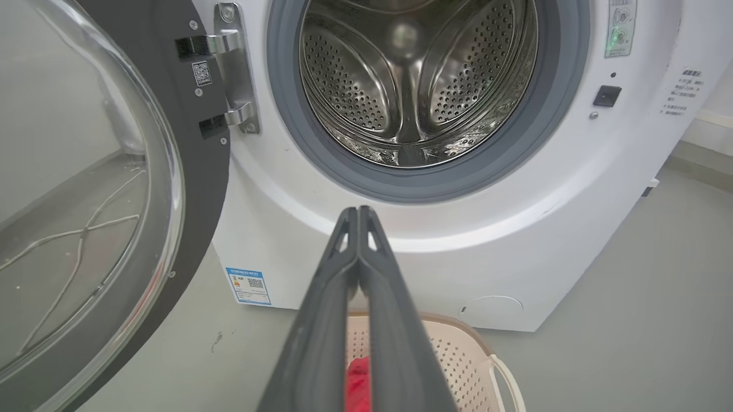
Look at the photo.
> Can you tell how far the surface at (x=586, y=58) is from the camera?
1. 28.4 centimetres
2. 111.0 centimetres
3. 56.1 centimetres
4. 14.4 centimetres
1
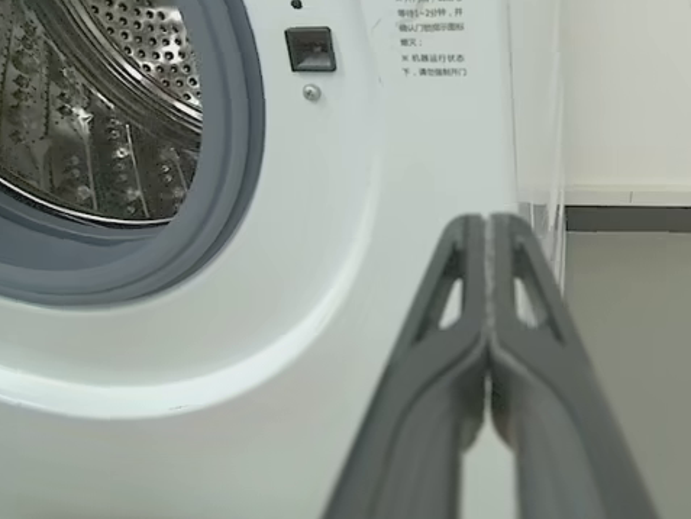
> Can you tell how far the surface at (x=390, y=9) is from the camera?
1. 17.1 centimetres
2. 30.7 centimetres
2
